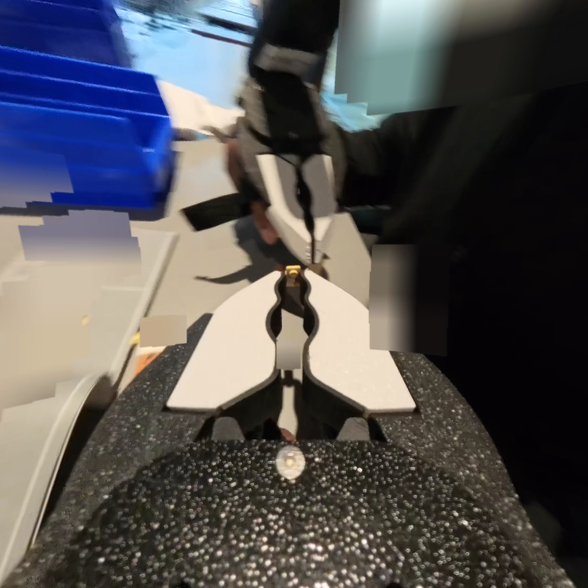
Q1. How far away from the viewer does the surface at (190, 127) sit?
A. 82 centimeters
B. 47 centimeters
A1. B

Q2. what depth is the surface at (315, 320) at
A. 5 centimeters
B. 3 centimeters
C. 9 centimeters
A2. C

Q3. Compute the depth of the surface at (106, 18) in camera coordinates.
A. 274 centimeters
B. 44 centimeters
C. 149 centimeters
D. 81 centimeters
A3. B

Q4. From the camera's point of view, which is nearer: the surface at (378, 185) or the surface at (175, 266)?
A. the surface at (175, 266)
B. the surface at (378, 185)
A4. A

